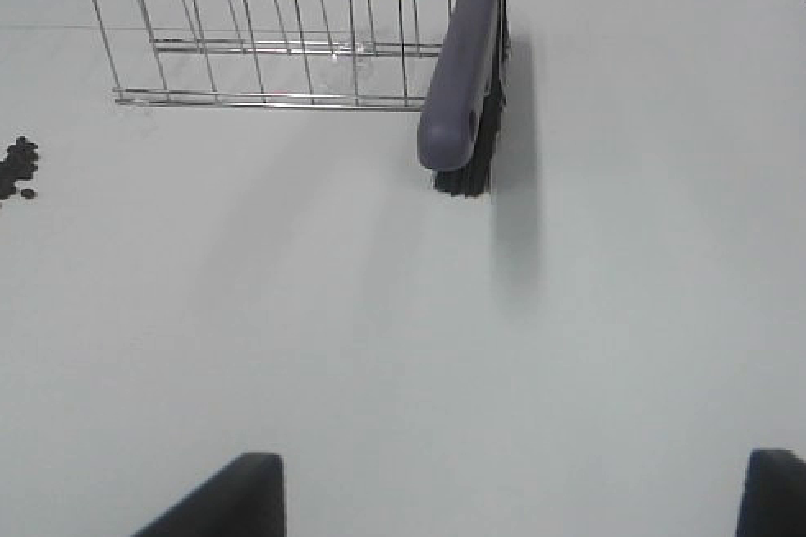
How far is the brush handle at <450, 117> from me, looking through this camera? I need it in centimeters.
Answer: 41.6 centimetres
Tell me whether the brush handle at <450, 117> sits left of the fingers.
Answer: yes
